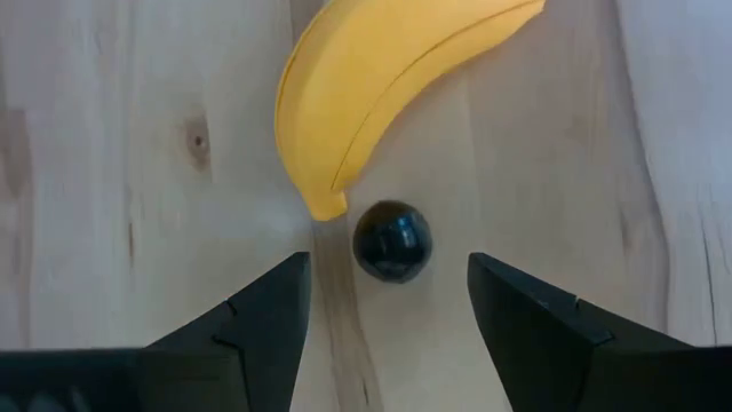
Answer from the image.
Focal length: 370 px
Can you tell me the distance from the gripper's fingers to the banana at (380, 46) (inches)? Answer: 2.4
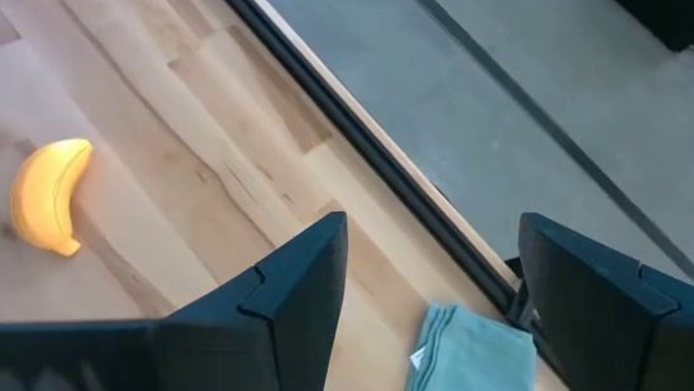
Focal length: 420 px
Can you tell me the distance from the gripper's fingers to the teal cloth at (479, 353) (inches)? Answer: 13.2
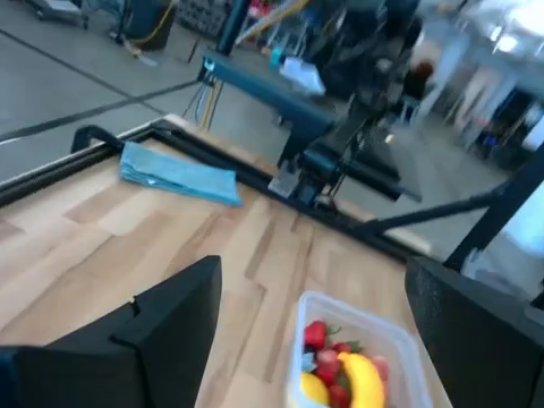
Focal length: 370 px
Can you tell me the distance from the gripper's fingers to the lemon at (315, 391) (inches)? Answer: 13.3
